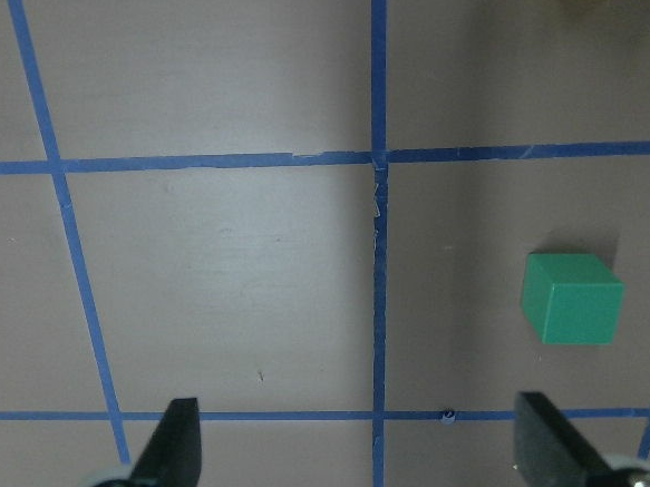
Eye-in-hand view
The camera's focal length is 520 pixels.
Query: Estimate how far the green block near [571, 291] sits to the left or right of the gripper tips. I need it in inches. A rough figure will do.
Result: 6 inches to the right, more or less.
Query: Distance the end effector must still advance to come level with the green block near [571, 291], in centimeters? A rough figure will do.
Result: It's 19 centimeters.
